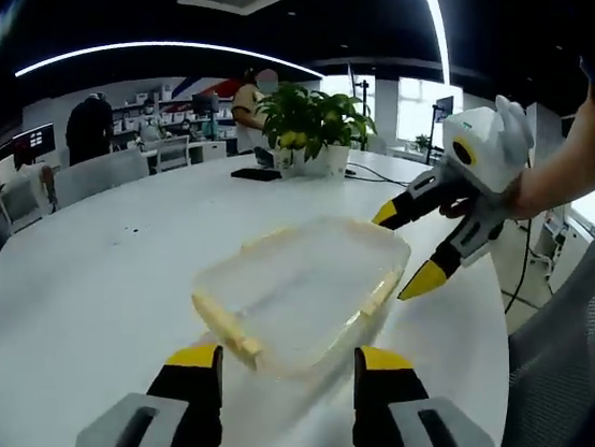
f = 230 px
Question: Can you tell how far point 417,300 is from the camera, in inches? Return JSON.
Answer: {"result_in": 8.8}

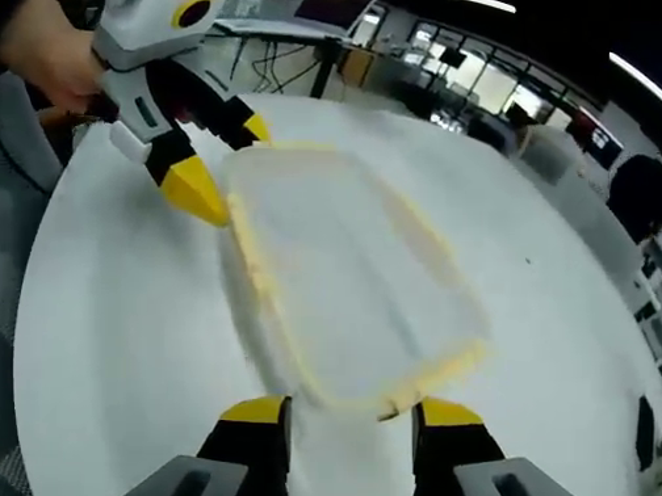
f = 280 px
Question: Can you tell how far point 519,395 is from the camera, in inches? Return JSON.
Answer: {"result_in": 6.8}

